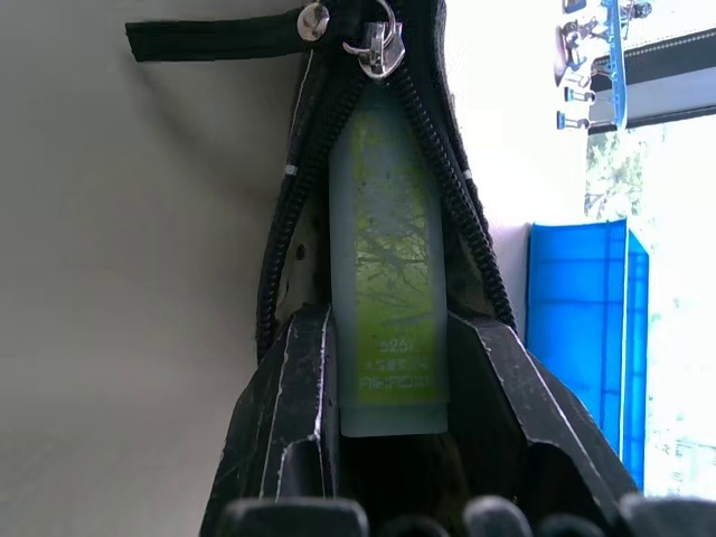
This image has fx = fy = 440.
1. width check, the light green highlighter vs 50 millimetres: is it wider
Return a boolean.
False
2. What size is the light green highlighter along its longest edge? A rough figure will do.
About 67 millimetres.
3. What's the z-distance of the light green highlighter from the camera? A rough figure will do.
About 89 millimetres.
